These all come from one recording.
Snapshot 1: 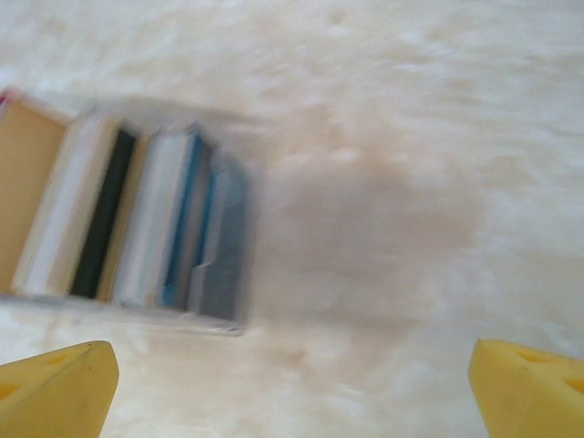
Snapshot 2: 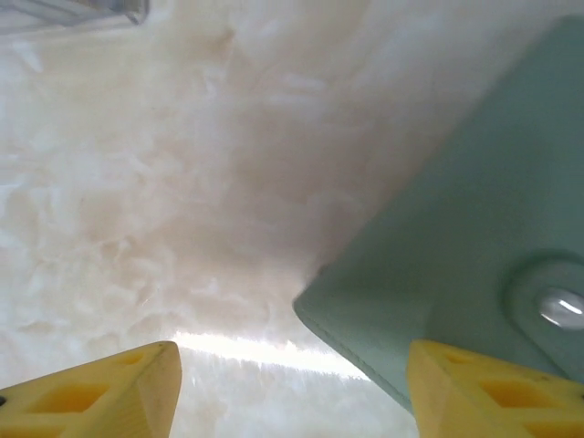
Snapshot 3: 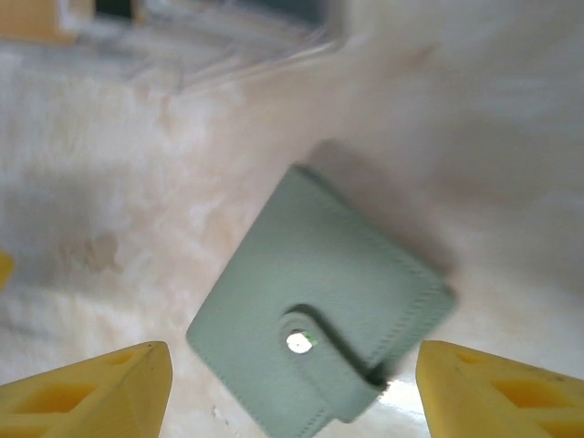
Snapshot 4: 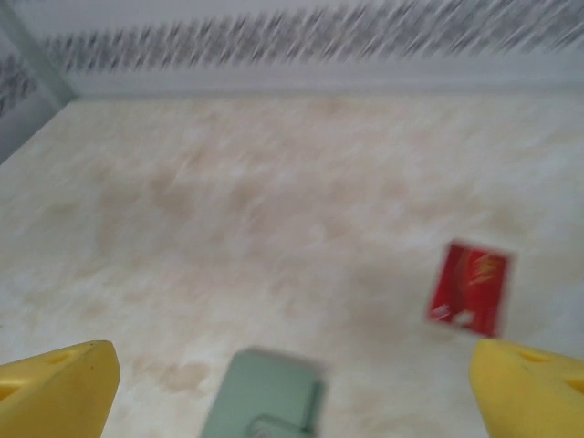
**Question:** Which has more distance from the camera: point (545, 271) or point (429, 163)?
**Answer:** point (429, 163)

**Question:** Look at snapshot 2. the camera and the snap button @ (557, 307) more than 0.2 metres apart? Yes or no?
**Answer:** no

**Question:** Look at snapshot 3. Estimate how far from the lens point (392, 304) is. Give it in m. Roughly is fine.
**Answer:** 0.13

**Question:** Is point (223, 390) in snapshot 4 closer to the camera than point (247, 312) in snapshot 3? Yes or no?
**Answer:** no

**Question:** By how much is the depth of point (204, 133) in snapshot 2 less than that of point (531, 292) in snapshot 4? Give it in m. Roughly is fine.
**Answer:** 0.17

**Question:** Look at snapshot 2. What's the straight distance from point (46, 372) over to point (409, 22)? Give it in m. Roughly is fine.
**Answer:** 0.21

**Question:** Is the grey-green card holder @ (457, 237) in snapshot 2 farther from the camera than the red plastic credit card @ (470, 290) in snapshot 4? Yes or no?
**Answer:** no

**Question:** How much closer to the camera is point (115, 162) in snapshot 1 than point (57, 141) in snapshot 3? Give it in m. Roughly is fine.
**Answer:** 0.09

